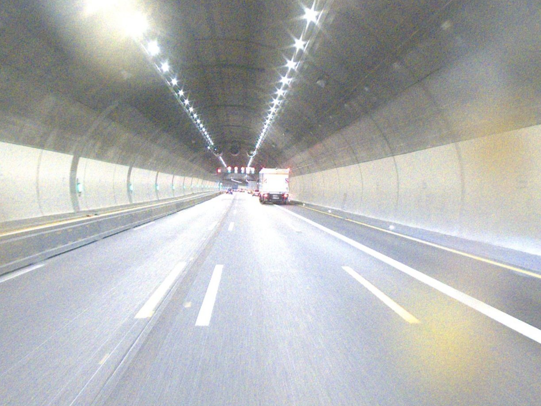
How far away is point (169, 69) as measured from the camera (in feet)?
125

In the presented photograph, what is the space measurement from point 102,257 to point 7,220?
14.2m

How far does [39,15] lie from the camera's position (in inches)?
862

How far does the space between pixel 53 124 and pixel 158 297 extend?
24.7m

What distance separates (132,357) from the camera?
6.40m

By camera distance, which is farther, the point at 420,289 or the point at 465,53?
the point at 465,53

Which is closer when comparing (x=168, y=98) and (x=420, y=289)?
(x=420, y=289)

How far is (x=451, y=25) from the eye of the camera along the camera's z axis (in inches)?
719

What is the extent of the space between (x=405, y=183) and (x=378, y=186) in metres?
6.32

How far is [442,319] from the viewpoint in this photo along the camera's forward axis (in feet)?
28.0

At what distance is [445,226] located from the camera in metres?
25.3

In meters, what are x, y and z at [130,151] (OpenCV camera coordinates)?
(-10.98, -3.84, 55.75)

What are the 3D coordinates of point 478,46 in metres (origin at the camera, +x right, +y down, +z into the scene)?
(5.17, -3.72, 17.83)

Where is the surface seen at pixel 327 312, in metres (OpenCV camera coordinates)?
(0.71, 1.30, 8.96)

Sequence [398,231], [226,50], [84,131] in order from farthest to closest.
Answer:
[84,131] → [226,50] → [398,231]

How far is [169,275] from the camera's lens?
1225 centimetres

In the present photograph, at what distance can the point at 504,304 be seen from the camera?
9890 mm

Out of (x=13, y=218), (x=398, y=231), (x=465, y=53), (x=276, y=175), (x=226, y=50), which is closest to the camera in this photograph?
(x=465, y=53)

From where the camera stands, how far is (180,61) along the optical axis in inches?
1481

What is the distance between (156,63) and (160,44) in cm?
378

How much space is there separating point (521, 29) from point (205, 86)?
114ft

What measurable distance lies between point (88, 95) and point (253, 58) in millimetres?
8895
